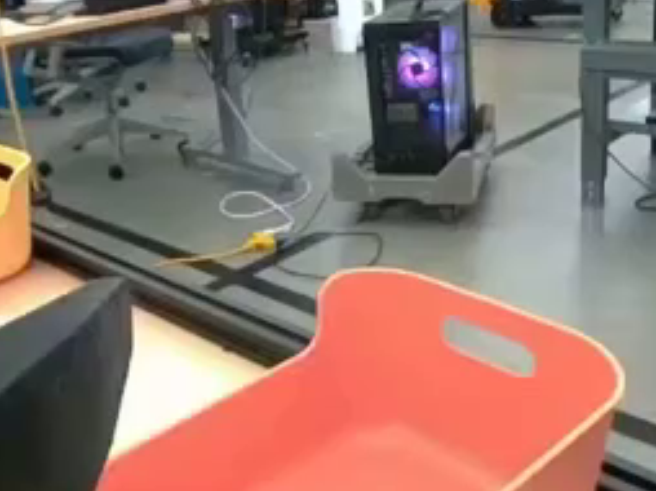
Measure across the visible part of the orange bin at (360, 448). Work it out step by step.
True size ≈ 16.5 cm
Edges: (135, 448), (603, 448)
Size in pixels = 603 − 135 = 468 px
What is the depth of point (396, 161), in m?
2.614
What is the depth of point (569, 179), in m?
2.781
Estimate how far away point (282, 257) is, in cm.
246.5
